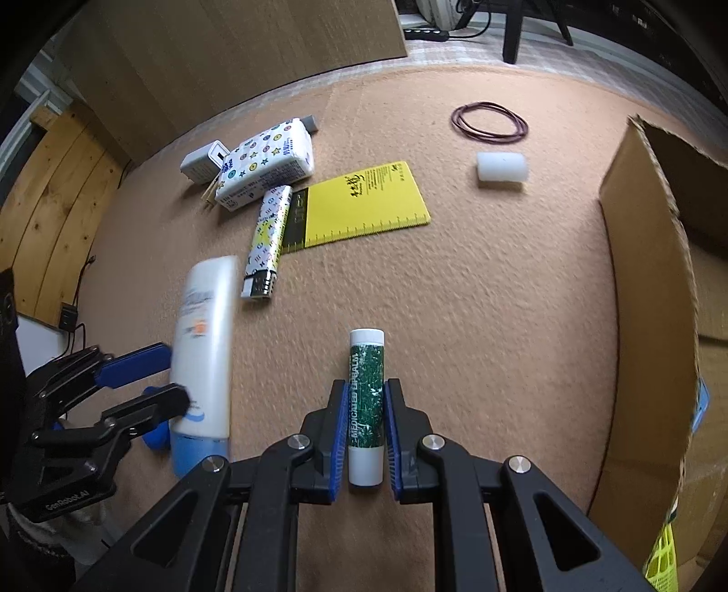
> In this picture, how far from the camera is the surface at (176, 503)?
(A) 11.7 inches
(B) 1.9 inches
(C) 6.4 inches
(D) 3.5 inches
(B) 1.9 inches
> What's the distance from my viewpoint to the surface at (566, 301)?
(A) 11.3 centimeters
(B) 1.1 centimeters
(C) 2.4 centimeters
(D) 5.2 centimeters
(A) 11.3 centimeters
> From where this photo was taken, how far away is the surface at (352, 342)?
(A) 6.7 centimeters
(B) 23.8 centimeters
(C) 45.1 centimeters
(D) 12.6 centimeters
(D) 12.6 centimeters
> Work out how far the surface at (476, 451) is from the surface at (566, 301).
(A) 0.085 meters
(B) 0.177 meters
(A) 0.085 meters
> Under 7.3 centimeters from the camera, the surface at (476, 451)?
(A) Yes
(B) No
(B) No
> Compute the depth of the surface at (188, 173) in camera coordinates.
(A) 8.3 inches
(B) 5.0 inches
(A) 8.3 inches
